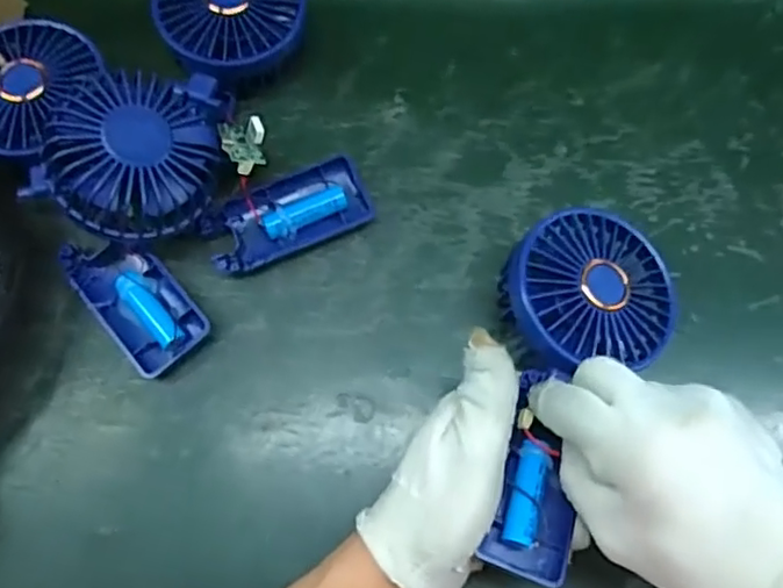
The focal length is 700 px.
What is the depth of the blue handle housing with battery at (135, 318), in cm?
39.8
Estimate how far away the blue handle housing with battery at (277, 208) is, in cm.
41.2
